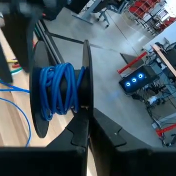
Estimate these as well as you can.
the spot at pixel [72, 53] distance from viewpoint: 2.19 meters
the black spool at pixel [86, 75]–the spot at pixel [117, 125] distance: 0.04 meters
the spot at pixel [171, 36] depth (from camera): 4.77 meters
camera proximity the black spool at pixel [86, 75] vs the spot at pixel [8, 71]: the black spool at pixel [86, 75]
